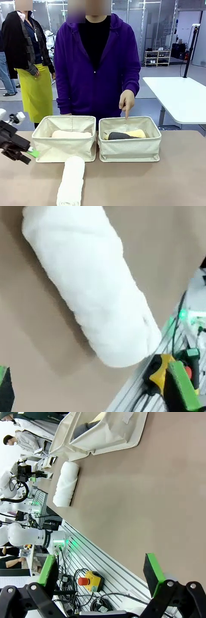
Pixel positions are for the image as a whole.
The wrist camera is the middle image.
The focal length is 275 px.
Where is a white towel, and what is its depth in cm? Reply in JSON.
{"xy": [89, 295], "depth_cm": 27.0}
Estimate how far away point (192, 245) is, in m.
0.575
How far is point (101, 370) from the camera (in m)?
0.353
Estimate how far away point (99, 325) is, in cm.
28.6
